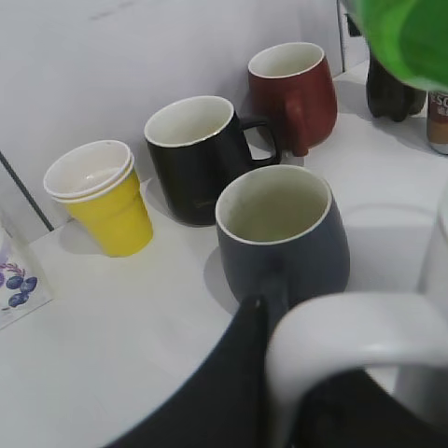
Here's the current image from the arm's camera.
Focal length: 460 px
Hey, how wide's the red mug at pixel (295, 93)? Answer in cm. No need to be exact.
9 centimetres
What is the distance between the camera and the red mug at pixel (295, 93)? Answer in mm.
436 millimetres
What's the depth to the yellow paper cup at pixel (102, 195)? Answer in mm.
358 millimetres
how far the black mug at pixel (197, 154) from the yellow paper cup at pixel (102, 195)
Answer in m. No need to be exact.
0.08 metres
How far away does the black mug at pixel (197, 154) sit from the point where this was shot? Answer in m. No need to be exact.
0.38 metres
